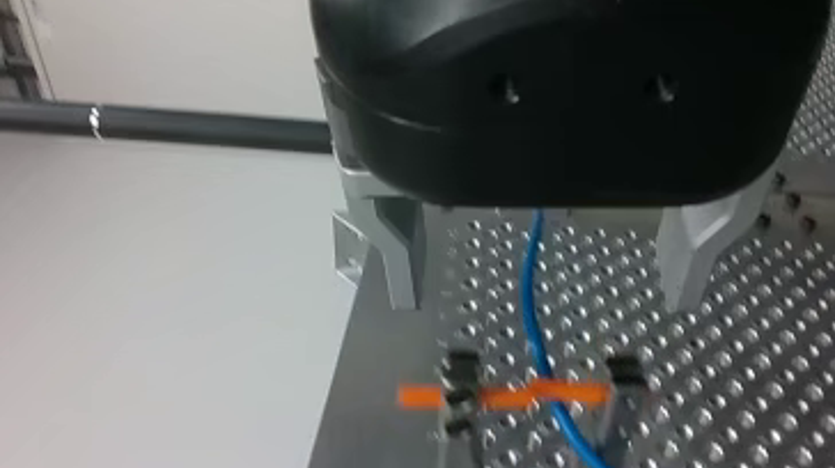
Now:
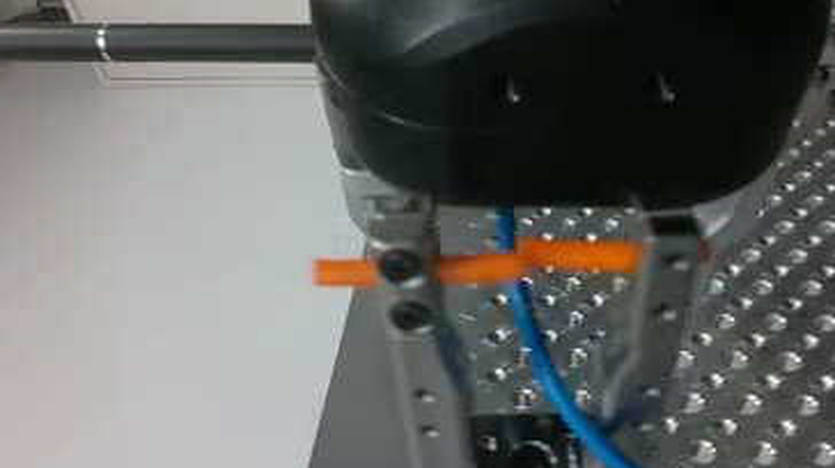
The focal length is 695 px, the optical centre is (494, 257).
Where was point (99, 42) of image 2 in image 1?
[92, 121]
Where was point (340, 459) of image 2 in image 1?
out of view
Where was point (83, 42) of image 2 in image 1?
[74, 117]
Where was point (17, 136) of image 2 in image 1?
out of view
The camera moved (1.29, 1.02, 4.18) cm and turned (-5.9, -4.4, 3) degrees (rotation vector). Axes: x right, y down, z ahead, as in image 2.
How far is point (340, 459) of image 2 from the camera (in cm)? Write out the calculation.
Same point in image 1: out of view, so can't triangulate
Depth ~ 23.7 cm
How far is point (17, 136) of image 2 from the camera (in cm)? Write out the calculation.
Same point in image 1: out of view, so can't triangulate
Depth ~ 164.8 cm
